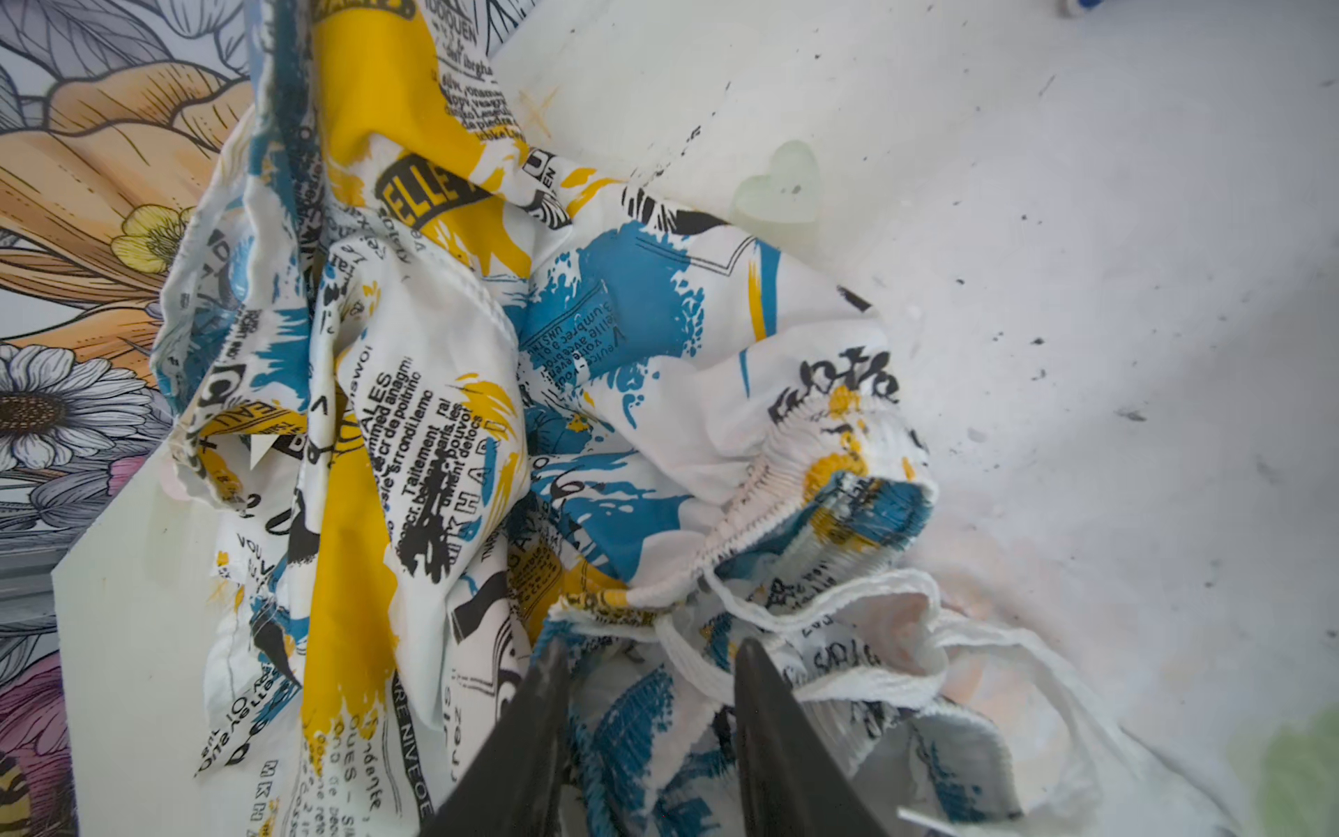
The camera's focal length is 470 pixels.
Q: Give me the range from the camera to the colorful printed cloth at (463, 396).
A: About 6.4in.
